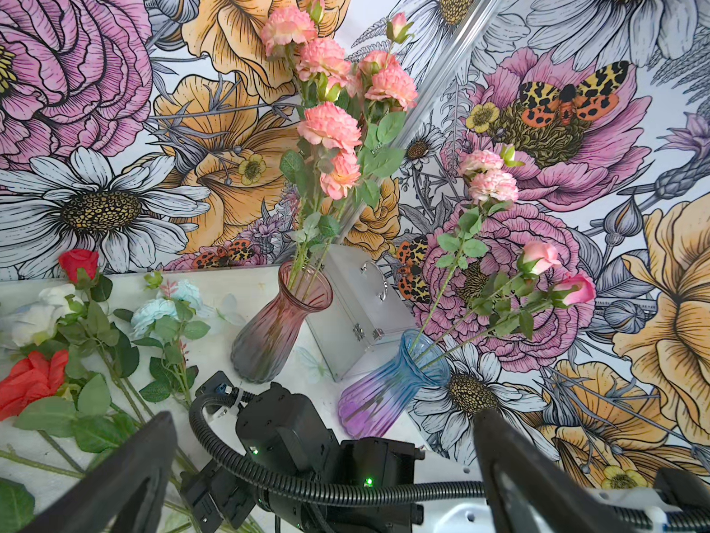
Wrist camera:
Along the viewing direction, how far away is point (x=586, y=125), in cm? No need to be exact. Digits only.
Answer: 58
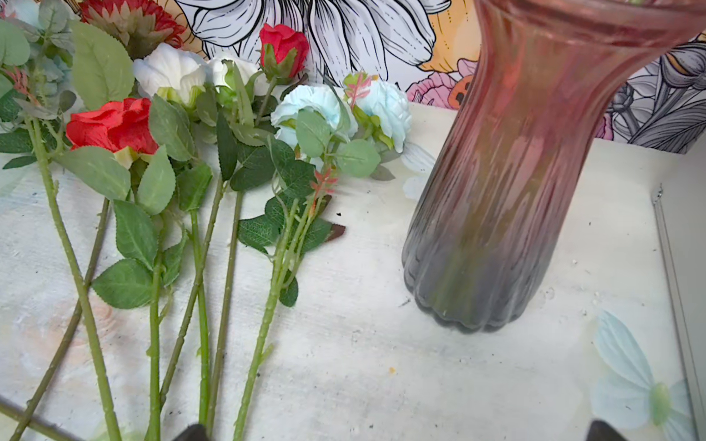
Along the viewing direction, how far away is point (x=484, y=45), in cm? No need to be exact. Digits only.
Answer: 15
